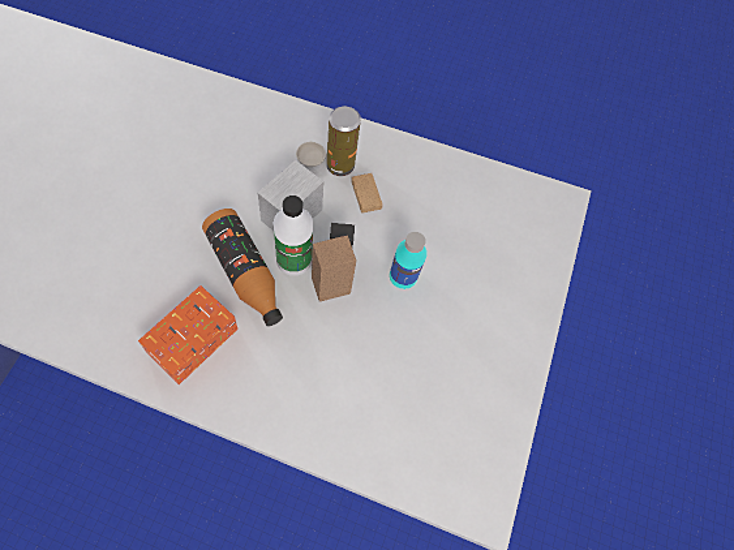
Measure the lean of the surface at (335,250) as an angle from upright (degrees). 90°.
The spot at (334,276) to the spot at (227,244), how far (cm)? 18.5 centimeters.
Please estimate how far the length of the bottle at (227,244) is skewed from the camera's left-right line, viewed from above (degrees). 59°.
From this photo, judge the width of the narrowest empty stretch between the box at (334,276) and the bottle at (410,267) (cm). 7.2 centimeters.
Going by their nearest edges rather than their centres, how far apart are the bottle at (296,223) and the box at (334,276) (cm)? 1.6 centimeters.
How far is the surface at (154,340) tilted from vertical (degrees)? 90°.
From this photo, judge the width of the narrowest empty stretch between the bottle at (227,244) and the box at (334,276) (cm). 6.3 centimeters.
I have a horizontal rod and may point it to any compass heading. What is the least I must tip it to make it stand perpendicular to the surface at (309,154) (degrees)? 88°.
